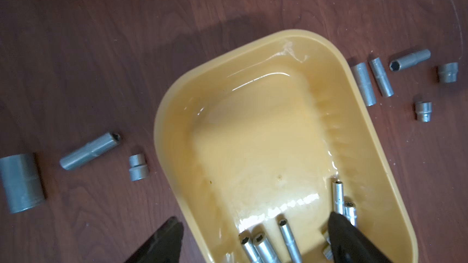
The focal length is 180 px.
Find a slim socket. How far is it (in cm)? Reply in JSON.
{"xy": [360, 73], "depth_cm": 21.8}
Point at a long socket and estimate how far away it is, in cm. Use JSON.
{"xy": [286, 230], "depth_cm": 19.9}
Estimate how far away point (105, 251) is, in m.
0.183
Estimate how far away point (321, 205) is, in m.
0.214
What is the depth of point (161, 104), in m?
0.131
